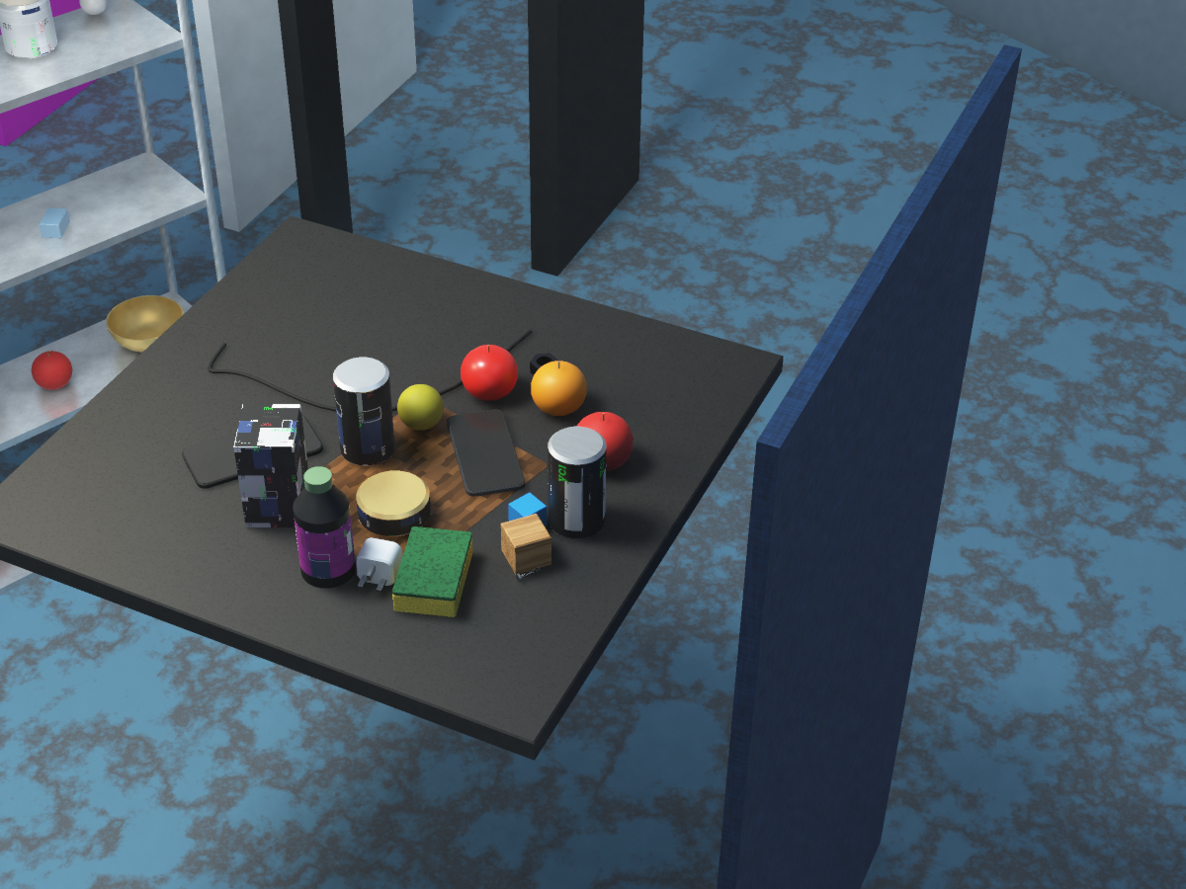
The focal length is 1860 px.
The can at (364, 411) lies at roughly 218 centimetres from the camera.
Seen from the camera, the ball at (420, 407) lies at a depth of 225 centimetres.
Between the can at (364, 411) and the bottle at (323, 531), the distance is 21 centimetres.
The bottle at (323, 531) has a depth from the camera of 202 centimetres.
A straight line from the ball at (420, 407) to the plug at (379, 563) would be 26 centimetres long.
Of the two, the surface at (667, 360) and the plug at (379, 563), the one nearest the camera is the plug at (379, 563).
The image puts the surface at (503, 523) at a depth of 210 centimetres.
